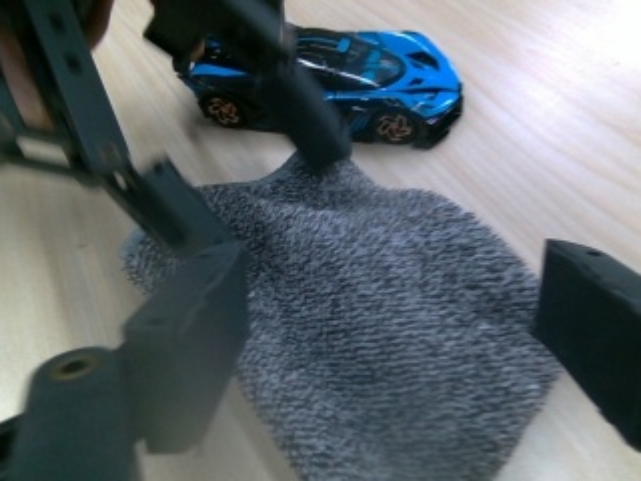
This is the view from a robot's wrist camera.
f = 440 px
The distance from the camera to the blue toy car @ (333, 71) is 22 centimetres.
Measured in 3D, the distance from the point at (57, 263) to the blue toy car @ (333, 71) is 16 centimetres.
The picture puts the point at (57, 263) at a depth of 20 centimetres.
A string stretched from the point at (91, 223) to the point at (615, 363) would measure 22 centimetres.
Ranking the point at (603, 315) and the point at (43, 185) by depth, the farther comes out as the point at (43, 185).
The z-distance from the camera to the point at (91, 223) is 21 centimetres.
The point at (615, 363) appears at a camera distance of 7 centimetres.
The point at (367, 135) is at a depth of 22 centimetres.
